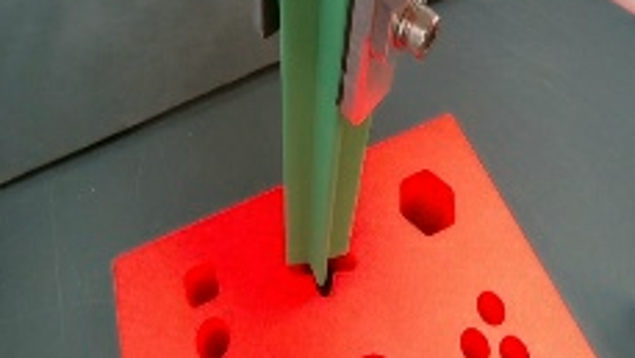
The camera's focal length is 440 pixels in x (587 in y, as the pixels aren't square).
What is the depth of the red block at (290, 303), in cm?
24.3
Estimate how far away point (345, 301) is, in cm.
24.0
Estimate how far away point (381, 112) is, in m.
0.368
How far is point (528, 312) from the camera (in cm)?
23.4
